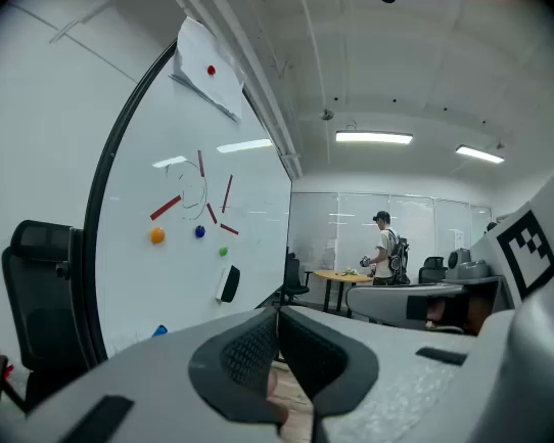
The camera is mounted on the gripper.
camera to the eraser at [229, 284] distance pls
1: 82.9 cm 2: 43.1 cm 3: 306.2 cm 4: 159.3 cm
2
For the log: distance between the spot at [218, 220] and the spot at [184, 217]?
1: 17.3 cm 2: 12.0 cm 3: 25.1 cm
2
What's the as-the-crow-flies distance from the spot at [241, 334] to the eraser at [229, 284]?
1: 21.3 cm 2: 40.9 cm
2
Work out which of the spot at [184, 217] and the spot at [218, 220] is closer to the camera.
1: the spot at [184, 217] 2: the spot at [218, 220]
1
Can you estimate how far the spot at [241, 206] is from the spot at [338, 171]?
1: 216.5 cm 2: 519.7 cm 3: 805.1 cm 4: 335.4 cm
4
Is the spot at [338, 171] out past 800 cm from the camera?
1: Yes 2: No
2
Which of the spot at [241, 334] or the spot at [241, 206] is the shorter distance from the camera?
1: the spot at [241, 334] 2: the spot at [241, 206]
1
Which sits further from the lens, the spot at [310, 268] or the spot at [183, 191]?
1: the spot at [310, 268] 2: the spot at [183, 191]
1
